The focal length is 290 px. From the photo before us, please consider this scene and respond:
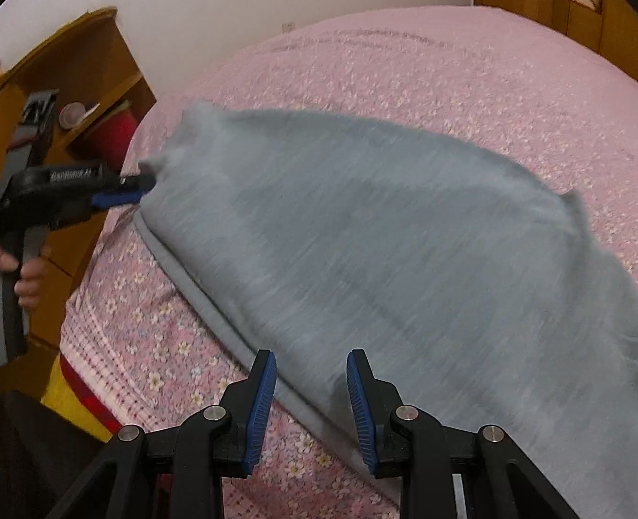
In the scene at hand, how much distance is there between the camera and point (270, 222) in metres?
0.19

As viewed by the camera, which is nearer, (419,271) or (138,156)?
(419,271)

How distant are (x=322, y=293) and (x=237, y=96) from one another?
0.981 feet

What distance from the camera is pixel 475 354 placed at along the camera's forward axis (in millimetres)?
123

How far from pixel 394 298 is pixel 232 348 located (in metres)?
0.10

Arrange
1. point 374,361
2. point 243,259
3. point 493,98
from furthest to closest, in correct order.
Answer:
point 493,98 > point 243,259 > point 374,361

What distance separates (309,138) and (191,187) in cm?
10.3

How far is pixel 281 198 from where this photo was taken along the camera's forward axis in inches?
7.75

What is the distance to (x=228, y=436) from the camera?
0.221ft

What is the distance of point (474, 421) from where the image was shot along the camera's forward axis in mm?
107

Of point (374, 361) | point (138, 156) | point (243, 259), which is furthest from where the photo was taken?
point (138, 156)

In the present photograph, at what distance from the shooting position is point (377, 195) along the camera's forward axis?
0.584 ft

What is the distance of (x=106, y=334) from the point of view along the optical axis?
17.6 centimetres

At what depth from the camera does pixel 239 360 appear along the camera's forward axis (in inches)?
6.14

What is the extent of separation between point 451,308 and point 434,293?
0.49 inches

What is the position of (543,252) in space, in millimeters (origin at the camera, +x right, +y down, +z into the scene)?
(133, -7, 135)

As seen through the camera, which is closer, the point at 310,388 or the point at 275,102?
the point at 310,388

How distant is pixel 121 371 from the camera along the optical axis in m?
0.16

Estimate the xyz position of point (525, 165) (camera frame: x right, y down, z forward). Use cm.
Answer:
(15.9, -7.6, 17.4)

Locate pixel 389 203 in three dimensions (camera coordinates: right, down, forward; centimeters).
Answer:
(4.3, -3.5, 17.4)

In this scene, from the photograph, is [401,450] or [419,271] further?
[419,271]

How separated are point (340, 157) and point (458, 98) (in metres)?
0.16

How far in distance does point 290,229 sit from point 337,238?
0.105 feet
